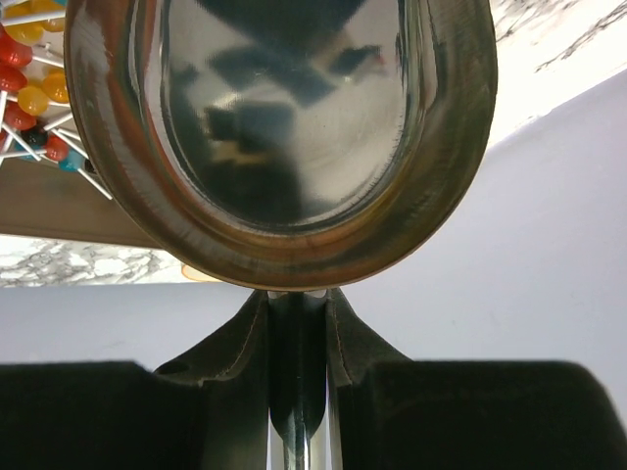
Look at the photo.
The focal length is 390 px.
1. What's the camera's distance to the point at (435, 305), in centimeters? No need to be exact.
47 cm
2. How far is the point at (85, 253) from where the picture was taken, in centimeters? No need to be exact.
42 cm
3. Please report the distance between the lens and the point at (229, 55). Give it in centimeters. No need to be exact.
10 cm
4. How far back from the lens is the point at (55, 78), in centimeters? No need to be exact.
20 cm
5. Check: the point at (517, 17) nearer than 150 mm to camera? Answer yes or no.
No
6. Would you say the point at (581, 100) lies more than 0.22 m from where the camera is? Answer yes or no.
Yes
